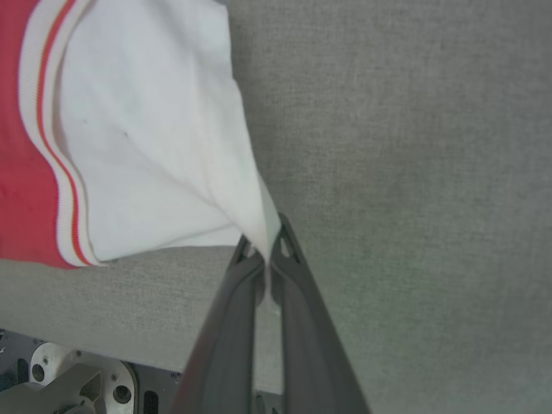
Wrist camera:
Query: Could you estimate how far the surface at (x=457, y=91) is from the camera in mm? Reply in plain English.
Result: Looks like 120 millimeters.
Query: What's the distance between the surface at (x=161, y=307) and the surface at (x=47, y=296) in mm? Reply in plain English.
Result: 77 millimeters
Query: What's the as-the-crow-flies distance from the surface at (x=457, y=91) to the surface at (x=494, y=261) in mm? Reply in plain English.
Result: 76 millimeters
Query: What's the depth of the surface at (x=161, y=307) in this frame in mm? Reply in plain English.
Result: The surface at (x=161, y=307) sits about 149 millimeters away.
Query: Is the surface at (x=320, y=100) further back in the scene than the surface at (x=47, y=296)?
Result: No.
Query: The surface at (x=494, y=261) is how far from the camera in mm? Reply in plain English.
Result: 125 millimeters.
Query: If I'm looking through this camera, how far away is the surface at (x=329, y=254) in mm? Reply in plain English.
Result: 133 millimeters or so.
Query: Estimate the distance between the camera and the surface at (x=528, y=230). (in mm) Reply in plain English.
Result: It's roughly 122 millimeters from the lens.
